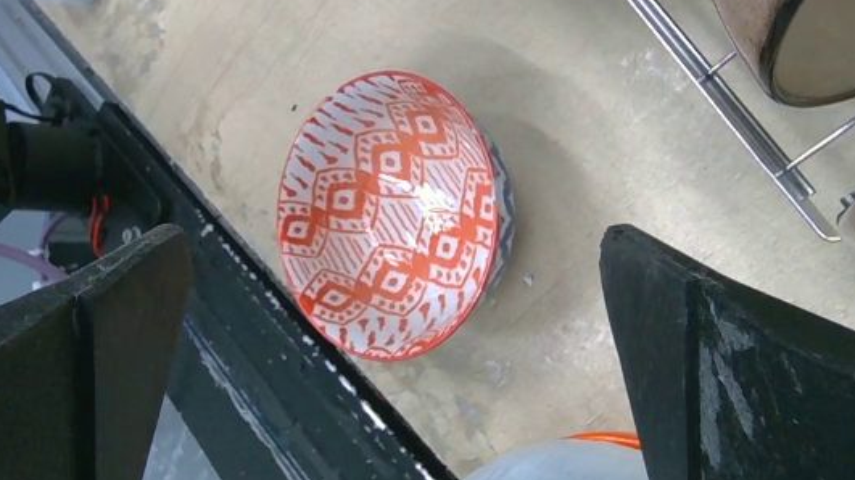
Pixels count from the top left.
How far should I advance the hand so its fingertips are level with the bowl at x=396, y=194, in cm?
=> 11.8 centimeters ahead.
